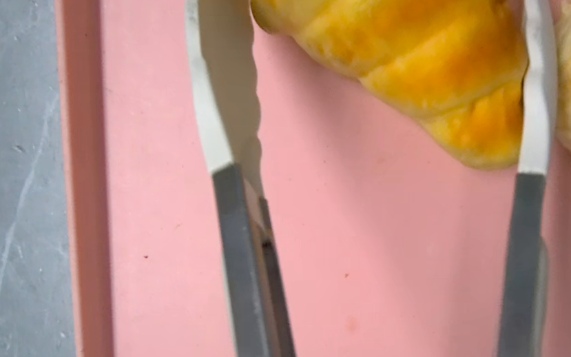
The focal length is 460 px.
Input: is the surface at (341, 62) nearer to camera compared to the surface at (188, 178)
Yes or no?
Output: Yes
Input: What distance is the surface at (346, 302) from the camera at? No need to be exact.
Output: 19 cm
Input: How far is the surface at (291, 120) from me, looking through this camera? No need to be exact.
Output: 18 cm
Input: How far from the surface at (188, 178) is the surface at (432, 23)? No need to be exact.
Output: 11 cm
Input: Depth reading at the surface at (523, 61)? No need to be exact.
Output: 14 cm
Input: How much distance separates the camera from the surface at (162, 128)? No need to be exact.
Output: 19 cm
